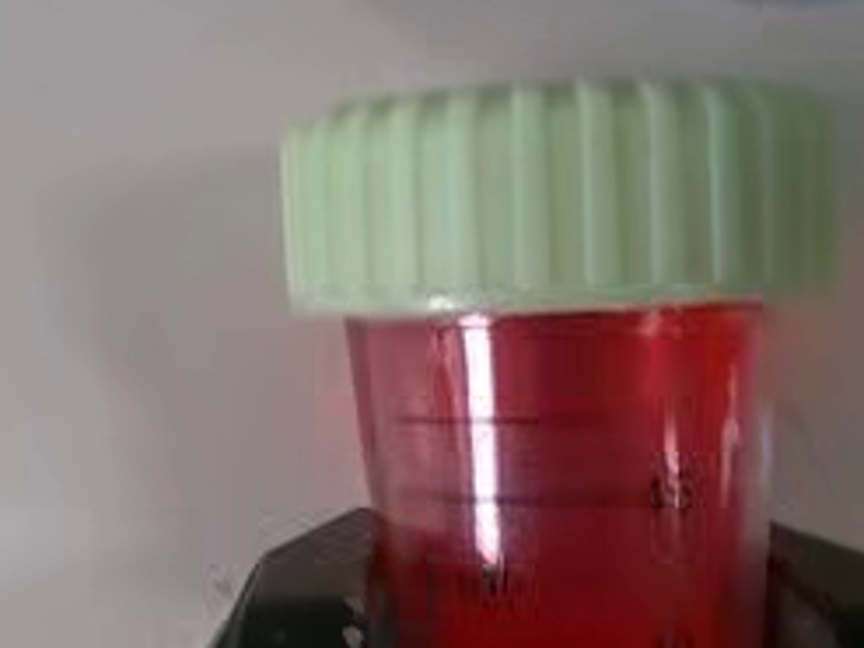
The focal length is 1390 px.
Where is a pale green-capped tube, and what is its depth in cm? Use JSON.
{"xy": [508, 197], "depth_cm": 8.2}
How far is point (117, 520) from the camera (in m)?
0.099
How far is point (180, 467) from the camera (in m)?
0.098
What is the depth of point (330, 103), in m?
0.095
